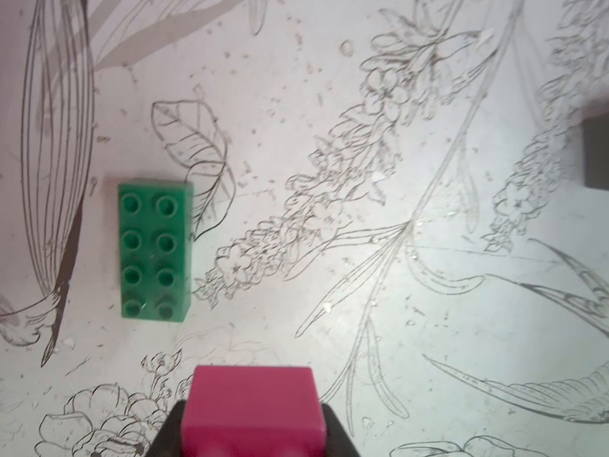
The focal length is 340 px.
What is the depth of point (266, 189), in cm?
17.2
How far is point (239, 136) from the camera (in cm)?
16.7
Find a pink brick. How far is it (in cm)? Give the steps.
Pixel: (254, 431)
Edge pixels: (183, 452), (323, 452)
Span in the image = 323 - 183 = 140 px
Actual span ≈ 3.1 cm
Distance = focal length × actual span / span in the image = 340 × 3.1 / 140 = 7.5 cm
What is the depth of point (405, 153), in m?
0.167
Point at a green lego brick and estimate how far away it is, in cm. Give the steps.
Pixel: (154, 204)
Edge pixels: (155, 181), (155, 320)
Span in the image = 320 - 181 = 139 px
Actual span ≈ 6.3 cm
Distance = focal length × actual span / span in the image = 340 × 6.3 / 139 = 15.4 cm
